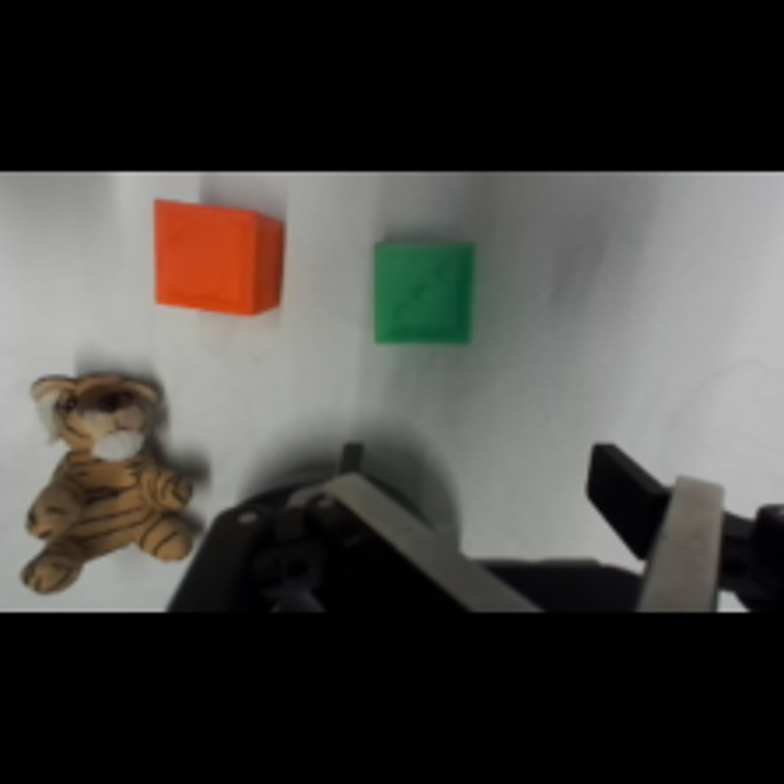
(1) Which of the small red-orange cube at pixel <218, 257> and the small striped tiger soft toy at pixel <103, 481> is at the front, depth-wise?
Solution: The small red-orange cube
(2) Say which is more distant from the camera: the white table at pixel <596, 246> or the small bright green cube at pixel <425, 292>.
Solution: The white table
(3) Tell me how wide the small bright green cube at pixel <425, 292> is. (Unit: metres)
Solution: Approx. 0.049 metres
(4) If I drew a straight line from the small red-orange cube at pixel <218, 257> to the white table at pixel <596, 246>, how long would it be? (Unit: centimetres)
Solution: Approx. 22.2 centimetres
